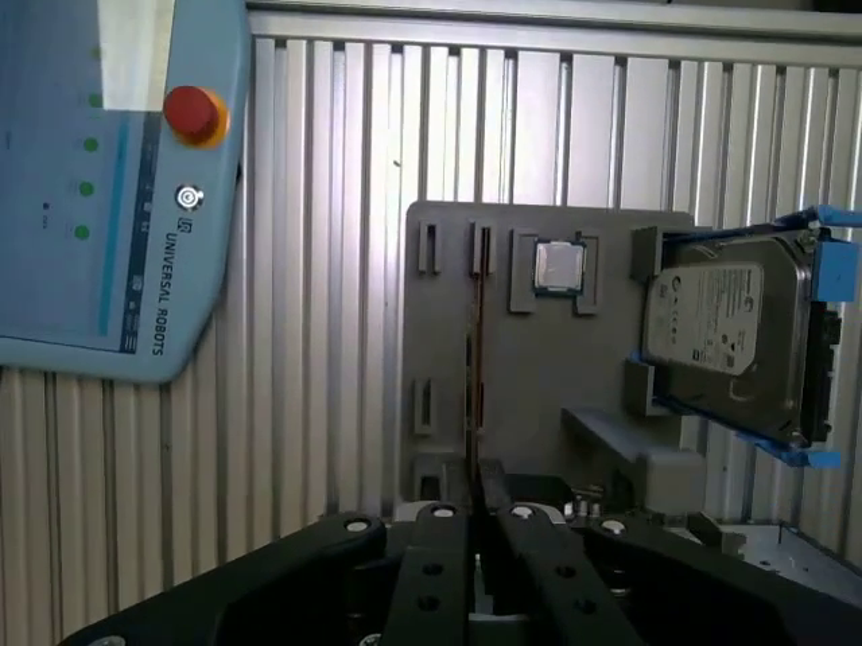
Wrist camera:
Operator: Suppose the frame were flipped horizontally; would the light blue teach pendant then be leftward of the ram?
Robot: no
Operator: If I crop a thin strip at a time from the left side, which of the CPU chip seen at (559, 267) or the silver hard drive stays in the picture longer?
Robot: the silver hard drive
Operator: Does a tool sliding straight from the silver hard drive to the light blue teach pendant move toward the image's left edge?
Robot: yes
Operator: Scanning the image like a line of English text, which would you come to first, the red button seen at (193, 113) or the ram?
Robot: the red button
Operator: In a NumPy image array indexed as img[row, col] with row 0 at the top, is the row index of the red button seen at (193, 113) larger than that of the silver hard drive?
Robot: no
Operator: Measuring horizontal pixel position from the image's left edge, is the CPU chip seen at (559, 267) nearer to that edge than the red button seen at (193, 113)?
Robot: no
